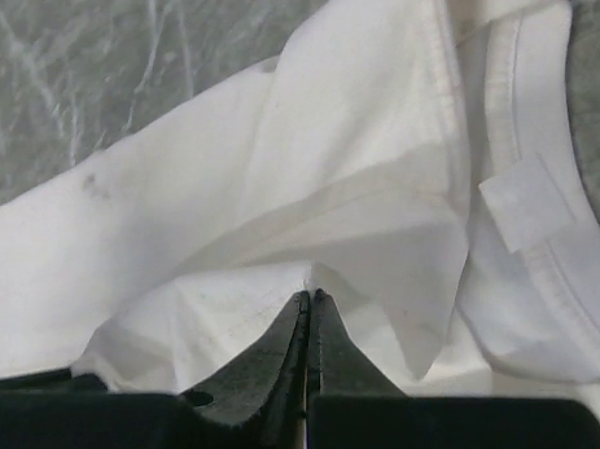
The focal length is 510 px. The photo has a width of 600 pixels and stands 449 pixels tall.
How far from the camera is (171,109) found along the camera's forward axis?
0.929 ft

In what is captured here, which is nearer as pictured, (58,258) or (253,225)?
(253,225)

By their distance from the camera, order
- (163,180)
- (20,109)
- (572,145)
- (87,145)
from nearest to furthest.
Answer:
1. (572,145)
2. (163,180)
3. (87,145)
4. (20,109)

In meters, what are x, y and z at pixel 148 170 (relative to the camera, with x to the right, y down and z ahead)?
(-0.087, -0.031, 0.298)

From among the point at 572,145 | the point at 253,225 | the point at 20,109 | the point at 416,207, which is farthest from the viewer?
the point at 20,109

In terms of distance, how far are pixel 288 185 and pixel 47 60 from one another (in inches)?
7.86

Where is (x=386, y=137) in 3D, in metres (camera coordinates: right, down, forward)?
(0.036, -0.035, 0.208)

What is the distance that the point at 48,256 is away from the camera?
0.366 m

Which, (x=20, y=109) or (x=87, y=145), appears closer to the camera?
(x=87, y=145)

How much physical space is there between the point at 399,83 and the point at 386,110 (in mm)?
14

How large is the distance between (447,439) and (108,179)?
316mm

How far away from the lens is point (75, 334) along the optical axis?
1.213ft

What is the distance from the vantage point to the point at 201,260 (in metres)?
0.291

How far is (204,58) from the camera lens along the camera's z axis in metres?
0.265

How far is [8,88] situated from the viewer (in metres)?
0.358

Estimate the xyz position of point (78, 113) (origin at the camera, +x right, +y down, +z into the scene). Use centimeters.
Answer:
(-13.7, -6.9, 32.4)

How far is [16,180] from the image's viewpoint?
0.373m

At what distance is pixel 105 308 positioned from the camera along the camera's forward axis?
0.346 meters

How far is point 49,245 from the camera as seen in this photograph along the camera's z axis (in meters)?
0.364

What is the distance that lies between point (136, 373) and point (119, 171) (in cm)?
12.8

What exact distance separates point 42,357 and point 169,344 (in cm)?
22.8

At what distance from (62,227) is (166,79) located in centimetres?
13.8

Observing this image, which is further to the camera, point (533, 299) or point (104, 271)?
point (104, 271)
